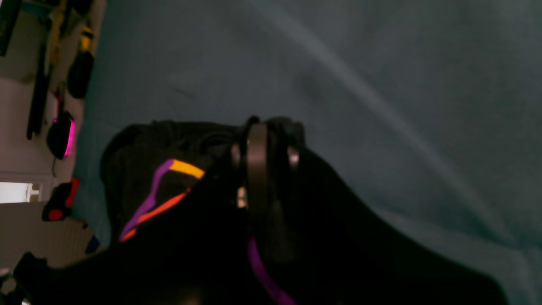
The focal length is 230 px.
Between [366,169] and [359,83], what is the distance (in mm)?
44

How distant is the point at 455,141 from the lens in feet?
0.297

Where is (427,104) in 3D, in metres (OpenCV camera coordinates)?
(0.066, -0.020, 0.098)

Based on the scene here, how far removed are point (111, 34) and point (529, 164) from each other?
1.794 feet

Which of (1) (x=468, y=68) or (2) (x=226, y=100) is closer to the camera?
(1) (x=468, y=68)

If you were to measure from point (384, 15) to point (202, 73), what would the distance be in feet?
0.532

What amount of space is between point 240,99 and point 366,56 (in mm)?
97

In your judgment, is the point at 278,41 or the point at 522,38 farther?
the point at 278,41

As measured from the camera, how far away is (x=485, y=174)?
0.277 feet

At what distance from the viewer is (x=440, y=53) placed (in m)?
0.097

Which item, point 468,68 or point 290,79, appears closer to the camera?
point 468,68

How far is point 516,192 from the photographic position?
0.079 meters

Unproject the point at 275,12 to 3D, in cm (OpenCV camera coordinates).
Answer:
(0.3, -10.1, 16.8)

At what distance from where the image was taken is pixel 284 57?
0.156 metres

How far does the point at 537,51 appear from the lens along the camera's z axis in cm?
7.9

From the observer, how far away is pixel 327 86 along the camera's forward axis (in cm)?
13.1

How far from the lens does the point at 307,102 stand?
0.457 feet

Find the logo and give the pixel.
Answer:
(169, 187)
